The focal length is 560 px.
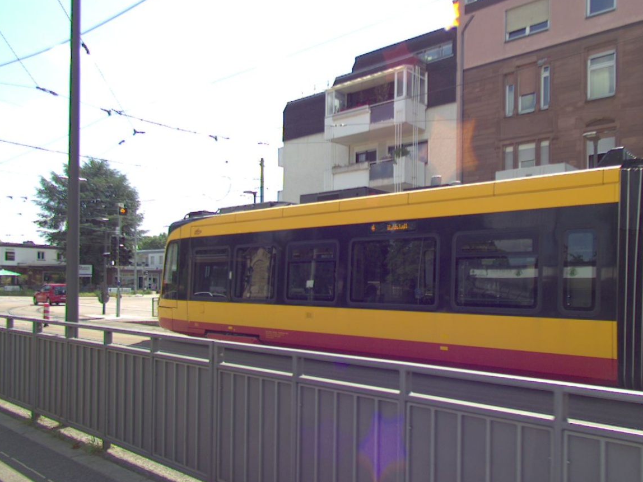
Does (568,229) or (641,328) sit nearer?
(641,328)

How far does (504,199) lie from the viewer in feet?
28.4

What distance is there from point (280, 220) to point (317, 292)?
5.71ft

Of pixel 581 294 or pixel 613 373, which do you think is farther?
pixel 581 294

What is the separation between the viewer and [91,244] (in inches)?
3180

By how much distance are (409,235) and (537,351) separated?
296 centimetres

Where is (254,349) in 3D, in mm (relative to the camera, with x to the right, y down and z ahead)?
(-1503, 2368, 12573)

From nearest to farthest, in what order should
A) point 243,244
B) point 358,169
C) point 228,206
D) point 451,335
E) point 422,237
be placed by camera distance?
point 451,335
point 422,237
point 243,244
point 228,206
point 358,169

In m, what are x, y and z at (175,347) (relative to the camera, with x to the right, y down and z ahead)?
(-3.62, 2.60, 14.02)

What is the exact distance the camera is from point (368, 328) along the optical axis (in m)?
10.3

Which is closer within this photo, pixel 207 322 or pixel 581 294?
pixel 581 294

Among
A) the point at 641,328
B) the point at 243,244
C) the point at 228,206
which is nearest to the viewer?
the point at 641,328

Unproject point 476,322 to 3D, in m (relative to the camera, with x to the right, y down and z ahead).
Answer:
(2.49, 1.27, 8.77)

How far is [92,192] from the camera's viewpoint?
257 feet

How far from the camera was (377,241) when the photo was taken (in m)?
10.4

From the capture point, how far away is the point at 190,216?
15493mm

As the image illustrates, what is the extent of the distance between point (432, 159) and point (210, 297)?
16491 mm

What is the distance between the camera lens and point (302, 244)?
11.7 meters

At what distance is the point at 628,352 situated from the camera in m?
7.31

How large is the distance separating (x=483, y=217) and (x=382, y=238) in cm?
202

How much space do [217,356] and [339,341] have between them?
3.09 meters

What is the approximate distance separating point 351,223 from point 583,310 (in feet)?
15.1

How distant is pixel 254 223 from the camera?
12.9 meters
